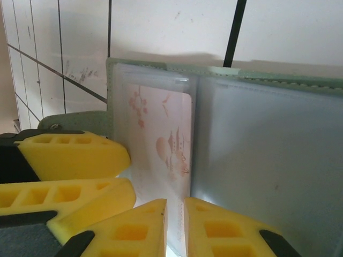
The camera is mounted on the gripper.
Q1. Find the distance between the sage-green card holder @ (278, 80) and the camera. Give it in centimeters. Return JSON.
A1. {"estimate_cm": 7.5}

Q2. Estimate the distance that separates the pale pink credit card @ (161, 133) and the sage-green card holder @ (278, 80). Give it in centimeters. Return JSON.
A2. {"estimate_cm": 6.0}

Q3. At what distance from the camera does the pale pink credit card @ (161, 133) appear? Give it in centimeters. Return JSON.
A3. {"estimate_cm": 11.0}

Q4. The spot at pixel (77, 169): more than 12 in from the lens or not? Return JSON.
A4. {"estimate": false}

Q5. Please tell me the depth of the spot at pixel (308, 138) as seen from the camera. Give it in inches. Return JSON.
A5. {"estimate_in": 2.8}

